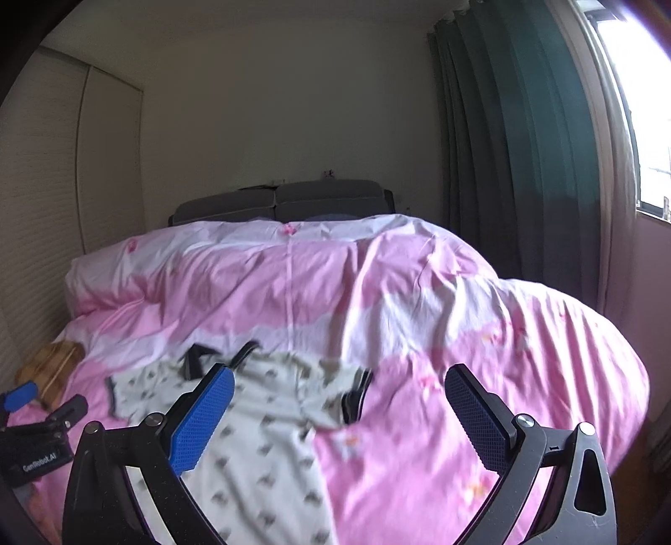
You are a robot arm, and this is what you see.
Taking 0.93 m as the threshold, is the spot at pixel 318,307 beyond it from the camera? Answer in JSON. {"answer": false}
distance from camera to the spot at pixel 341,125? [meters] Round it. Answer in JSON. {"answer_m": 2.0}
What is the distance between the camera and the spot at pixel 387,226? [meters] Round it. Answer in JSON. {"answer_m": 0.8}
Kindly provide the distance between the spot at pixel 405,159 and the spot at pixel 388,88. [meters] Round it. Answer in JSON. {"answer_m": 0.8}
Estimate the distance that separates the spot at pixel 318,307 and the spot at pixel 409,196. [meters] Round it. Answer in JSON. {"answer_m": 2.2}
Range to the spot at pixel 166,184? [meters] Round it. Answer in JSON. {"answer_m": 1.9}
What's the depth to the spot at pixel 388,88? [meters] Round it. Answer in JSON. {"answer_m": 1.9}
